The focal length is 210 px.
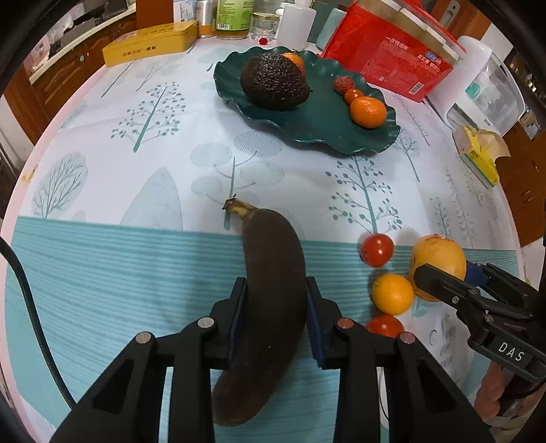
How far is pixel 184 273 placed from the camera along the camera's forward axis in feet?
0.424

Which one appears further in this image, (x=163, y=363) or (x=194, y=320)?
(x=194, y=320)

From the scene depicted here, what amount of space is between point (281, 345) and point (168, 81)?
311mm

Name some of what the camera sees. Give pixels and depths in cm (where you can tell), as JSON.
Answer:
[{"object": "tangerine", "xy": [368, 112], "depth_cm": 18.9}, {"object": "white appliance", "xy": [484, 81]}, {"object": "avocado", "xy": [274, 86], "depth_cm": 16.0}, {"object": "cherry tomato", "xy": [377, 249], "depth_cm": 13.9}, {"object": "dark green plate", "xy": [324, 125], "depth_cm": 20.1}, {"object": "yellow tin", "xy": [149, 42]}]

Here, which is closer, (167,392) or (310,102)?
(167,392)

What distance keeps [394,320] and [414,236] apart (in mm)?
100

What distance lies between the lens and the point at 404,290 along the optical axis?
12.6cm

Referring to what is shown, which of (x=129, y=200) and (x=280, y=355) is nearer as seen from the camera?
(x=280, y=355)

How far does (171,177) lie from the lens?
0.152 m

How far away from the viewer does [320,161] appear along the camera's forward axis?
18.5cm

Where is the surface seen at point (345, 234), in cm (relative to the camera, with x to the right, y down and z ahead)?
(5.9, 0.3, 16.2)

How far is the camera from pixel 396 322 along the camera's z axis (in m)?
0.119

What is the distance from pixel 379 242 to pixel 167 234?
154 mm

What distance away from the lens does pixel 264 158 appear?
0.571 feet

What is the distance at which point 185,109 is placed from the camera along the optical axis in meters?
0.183

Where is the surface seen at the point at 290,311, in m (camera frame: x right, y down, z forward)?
(0.009, 0.038, 0.094)

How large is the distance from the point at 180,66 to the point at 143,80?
6.1cm

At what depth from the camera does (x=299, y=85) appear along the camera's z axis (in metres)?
0.166
